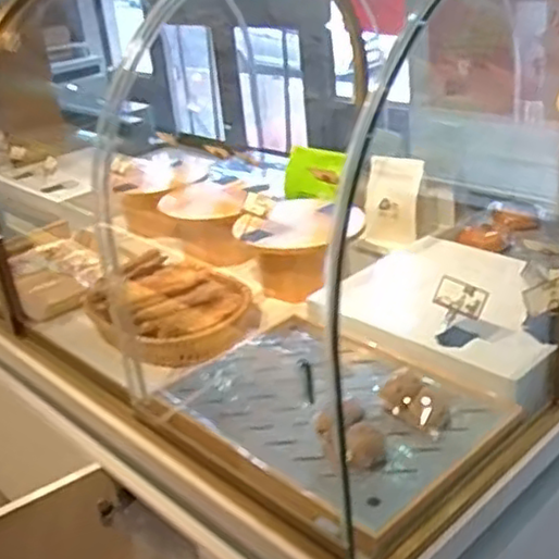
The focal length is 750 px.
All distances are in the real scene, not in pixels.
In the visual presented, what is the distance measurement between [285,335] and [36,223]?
965 mm

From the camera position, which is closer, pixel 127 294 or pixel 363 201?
pixel 127 294

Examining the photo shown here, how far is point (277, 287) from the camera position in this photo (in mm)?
1700

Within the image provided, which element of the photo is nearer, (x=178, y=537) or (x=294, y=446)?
(x=294, y=446)

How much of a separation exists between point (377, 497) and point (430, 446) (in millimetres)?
131

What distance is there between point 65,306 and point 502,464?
953mm

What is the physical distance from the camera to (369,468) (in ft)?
3.369

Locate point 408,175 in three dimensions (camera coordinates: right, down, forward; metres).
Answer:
(0.304, -0.245, 1.751)

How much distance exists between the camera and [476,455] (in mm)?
1061

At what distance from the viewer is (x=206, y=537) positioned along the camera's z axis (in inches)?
56.18

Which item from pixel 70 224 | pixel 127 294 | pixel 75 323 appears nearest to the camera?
pixel 127 294

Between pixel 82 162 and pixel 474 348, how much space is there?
136.2cm

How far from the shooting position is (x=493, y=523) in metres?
1.095

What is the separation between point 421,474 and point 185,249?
1.032 m

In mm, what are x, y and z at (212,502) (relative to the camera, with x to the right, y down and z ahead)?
(-123, 412, 1387)

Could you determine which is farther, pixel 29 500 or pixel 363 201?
pixel 363 201

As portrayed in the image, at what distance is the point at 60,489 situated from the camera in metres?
1.373

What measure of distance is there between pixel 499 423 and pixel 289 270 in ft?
2.316

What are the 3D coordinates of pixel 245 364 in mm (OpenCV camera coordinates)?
(-58, 145, 1275)

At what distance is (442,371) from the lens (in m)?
1.169

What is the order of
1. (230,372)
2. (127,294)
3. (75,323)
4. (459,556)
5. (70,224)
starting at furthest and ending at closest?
1. (70,224)
2. (75,323)
3. (127,294)
4. (230,372)
5. (459,556)

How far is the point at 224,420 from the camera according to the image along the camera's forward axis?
1.230 m

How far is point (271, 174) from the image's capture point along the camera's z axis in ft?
7.612
